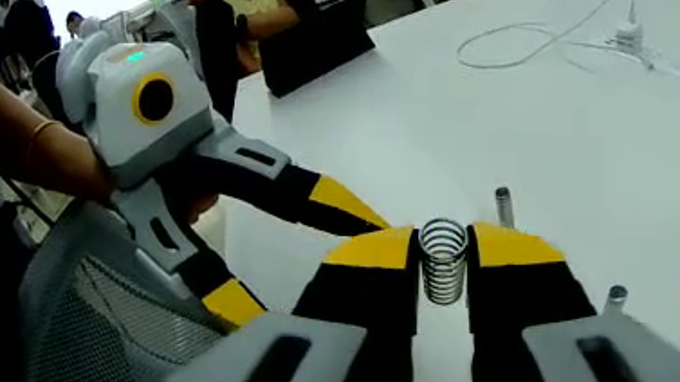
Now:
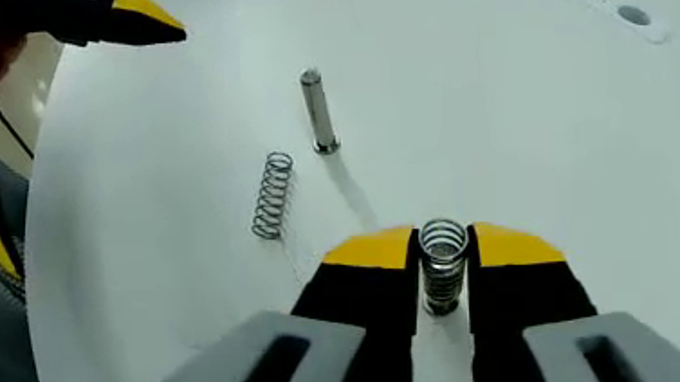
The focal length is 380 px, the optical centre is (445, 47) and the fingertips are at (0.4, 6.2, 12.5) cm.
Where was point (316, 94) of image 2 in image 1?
[506, 206]
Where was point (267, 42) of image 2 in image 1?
[439, 161]
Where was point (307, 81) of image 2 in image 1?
[500, 197]
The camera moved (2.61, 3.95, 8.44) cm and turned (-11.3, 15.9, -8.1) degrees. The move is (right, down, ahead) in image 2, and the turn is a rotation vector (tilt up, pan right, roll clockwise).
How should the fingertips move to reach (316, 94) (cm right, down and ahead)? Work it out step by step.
Match in image 1: (506, 206)
Lens distortion: too large to triangulate
Depth by eye ≈ 19.4 cm
Right of the camera ≈ -6.9 cm
Down from the camera ≈ 2.5 cm
Offset = (right, down, depth) - fingertips = (-6.9, 2.5, 19.4) - (0.4, 6.2, 12.5) = (-7.3, -3.7, 6.9) cm
Would closing now pinch that exact spot? no
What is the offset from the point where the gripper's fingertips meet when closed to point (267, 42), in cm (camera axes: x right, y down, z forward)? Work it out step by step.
Match in image 1: (439, 161)
Lens distortion: too large to triangulate
Depth by eye ≈ 31.3 cm
Right of the camera ≈ -15.8 cm
Down from the camera ≈ -0.5 cm
Offset = (right, down, depth) - fingertips = (-15.8, -0.5, 31.3) - (0.4, 6.2, 12.5) = (-16.2, -6.7, 18.8) cm
Would closing now pinch that exact spot? no
